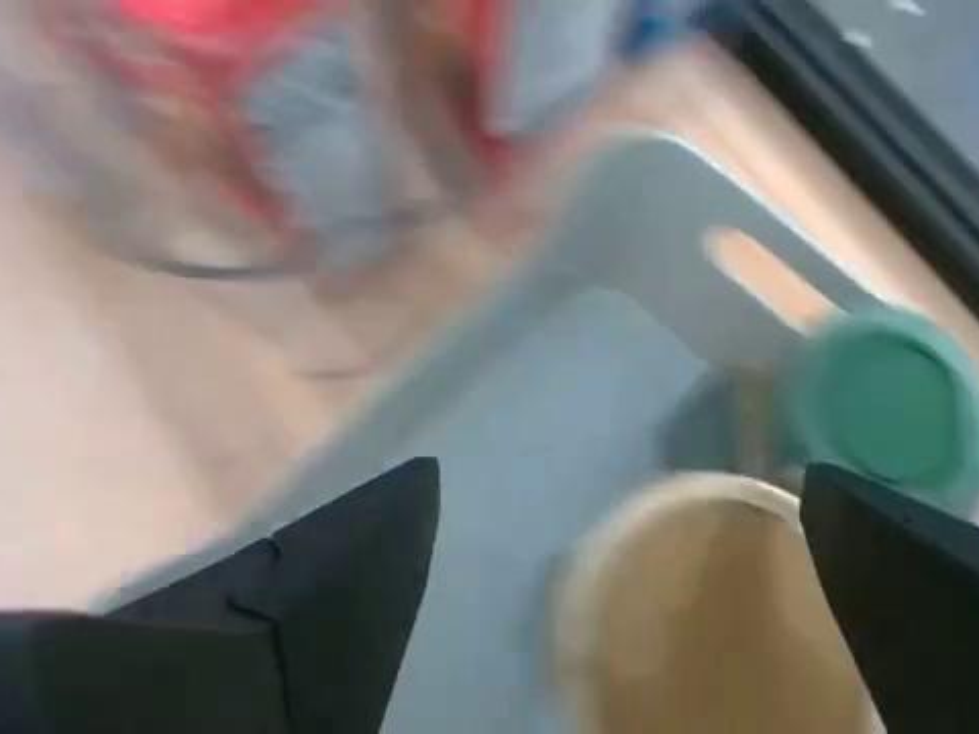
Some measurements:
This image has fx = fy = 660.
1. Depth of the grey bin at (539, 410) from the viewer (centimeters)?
Looks like 23.2 cm.
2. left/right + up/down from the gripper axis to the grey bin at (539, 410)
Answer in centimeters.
Move the gripper 2.3 cm left and 3.9 cm down.
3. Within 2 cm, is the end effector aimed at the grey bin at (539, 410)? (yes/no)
No.
